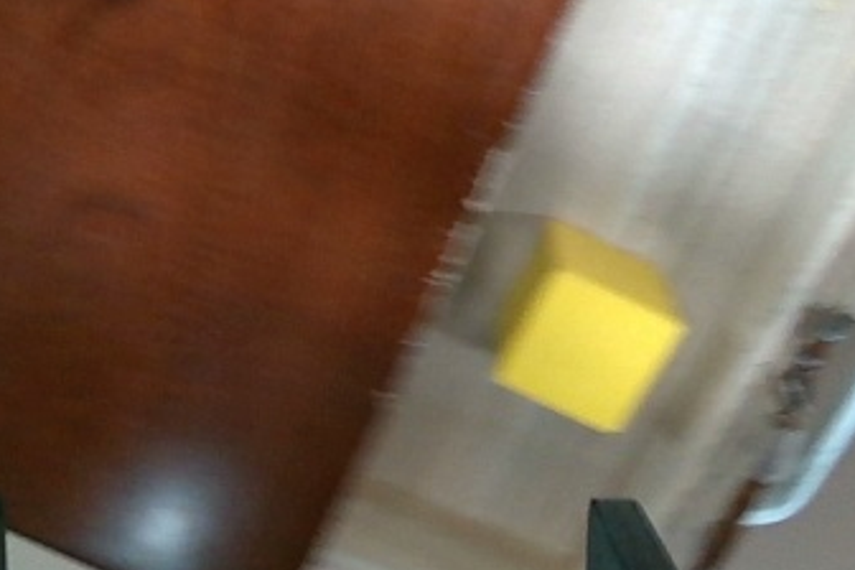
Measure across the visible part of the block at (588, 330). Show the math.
Physical size: about 6.7 cm
Endpoints: (546, 408), (630, 253)
Size in the image = sqrt((630 - 546)^2 + (408 - 253)^2) = 176 px
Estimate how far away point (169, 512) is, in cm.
34.0
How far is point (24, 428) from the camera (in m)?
0.339
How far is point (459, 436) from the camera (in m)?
0.413
